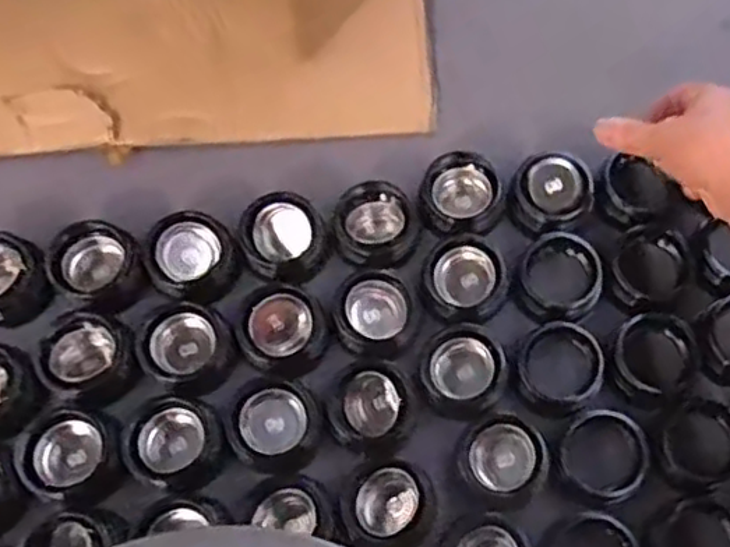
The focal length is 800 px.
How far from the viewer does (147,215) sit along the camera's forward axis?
66.2 centimetres

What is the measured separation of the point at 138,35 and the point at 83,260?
0.199 metres

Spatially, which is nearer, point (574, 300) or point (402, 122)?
point (574, 300)

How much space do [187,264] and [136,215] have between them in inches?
2.62

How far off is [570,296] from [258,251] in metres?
0.243

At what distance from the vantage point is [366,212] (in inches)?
24.97

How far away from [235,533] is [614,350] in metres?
0.312

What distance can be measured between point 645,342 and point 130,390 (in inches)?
15.41

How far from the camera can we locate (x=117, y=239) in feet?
2.092

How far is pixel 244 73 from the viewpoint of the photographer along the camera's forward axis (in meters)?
0.683

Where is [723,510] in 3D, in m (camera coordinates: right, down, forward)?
(0.253, 0.167, 0.530)

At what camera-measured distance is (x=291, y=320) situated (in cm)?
61.8

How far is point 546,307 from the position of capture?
1.960 ft

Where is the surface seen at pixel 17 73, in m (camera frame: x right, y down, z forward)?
(-0.278, -0.161, 0.703)

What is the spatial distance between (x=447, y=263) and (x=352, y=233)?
8.2cm

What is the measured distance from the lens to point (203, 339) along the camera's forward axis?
23.95 inches

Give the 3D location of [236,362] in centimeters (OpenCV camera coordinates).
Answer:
(-9.4, 6.8, 61.5)

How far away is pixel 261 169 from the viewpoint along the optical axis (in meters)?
0.678

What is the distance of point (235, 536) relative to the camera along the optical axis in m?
0.428

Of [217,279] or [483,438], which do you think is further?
[217,279]

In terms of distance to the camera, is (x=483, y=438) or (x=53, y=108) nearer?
(x=483, y=438)
